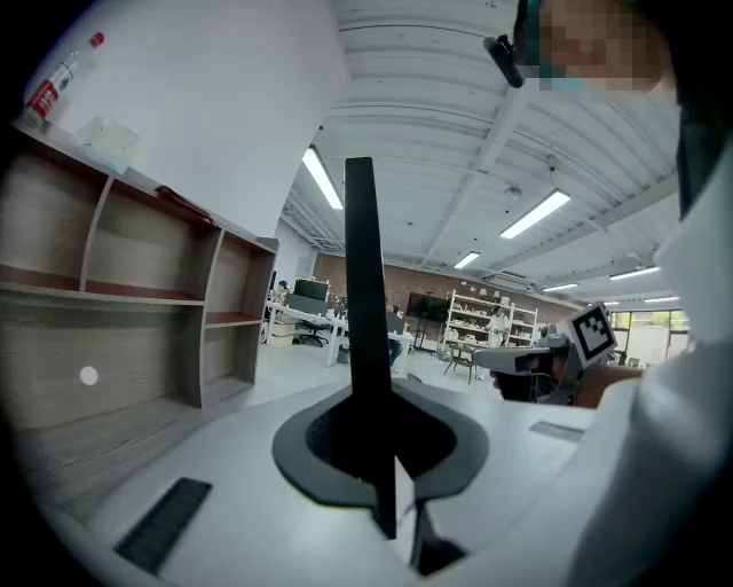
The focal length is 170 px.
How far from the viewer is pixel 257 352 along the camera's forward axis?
0.61 meters

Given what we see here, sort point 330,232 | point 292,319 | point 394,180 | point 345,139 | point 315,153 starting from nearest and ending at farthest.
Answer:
point 315,153 → point 345,139 → point 394,180 → point 292,319 → point 330,232

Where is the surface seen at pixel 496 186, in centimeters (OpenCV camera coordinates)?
(170.6, -142.2, 178.9)

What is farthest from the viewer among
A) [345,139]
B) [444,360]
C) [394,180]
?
[444,360]

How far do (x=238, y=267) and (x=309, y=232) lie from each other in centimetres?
458.8

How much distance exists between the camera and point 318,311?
8.863 ft

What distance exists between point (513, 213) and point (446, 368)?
341.6cm

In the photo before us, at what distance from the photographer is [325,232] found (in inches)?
179.01

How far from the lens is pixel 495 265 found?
174.87 inches

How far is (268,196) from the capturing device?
0.65 m

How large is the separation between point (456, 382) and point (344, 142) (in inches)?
166.13

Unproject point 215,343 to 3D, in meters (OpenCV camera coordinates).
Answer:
(-0.586, 0.196, 0.521)

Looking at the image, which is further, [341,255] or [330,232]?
[341,255]

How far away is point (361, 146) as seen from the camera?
1748 mm

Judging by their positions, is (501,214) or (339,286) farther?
(339,286)

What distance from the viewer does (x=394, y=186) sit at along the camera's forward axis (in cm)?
243.0

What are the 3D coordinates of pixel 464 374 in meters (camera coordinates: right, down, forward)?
(2.127, 1.832, 3.362)

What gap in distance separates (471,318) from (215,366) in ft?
18.08

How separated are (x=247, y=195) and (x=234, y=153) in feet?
0.56

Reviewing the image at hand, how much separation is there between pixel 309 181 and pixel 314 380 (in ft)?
10.17

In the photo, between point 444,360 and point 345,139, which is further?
point 444,360

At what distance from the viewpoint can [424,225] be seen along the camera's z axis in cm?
342.5

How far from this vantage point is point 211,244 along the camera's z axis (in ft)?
1.23
